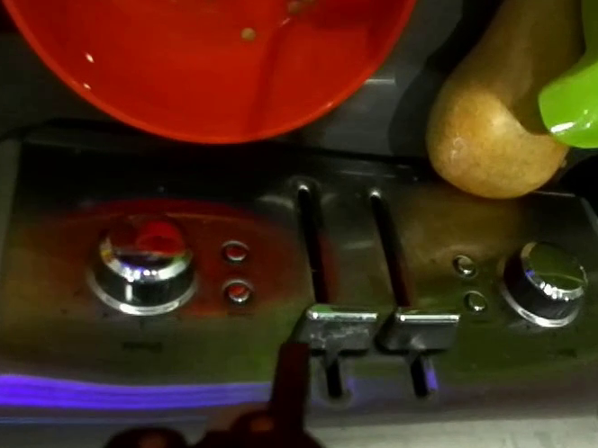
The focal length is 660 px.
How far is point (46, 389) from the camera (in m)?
0.208
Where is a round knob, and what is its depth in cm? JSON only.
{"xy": [546, 282], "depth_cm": 26.9}
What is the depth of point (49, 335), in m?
0.216
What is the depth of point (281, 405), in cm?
12.9
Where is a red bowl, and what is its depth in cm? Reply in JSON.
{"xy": [142, 43], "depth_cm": 25.4}
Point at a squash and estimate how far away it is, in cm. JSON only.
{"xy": [494, 151], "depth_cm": 27.3}
